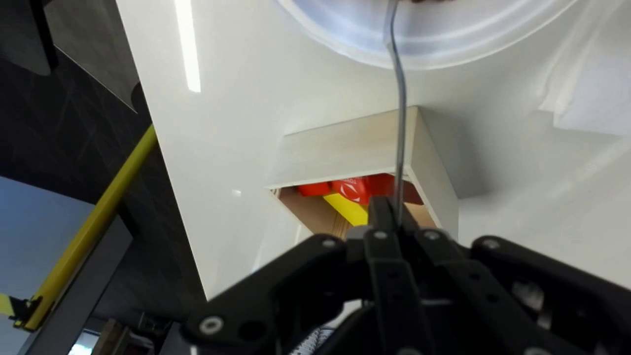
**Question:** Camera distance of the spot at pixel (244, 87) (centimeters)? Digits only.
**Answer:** 30.9

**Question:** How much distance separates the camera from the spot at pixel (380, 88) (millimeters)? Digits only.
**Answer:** 275

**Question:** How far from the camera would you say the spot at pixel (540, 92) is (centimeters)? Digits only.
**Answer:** 24.8

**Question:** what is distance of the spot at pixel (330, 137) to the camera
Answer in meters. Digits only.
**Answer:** 0.307

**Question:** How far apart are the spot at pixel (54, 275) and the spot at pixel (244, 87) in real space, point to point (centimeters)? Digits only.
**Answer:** 138.5

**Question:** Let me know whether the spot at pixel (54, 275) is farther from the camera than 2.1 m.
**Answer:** no

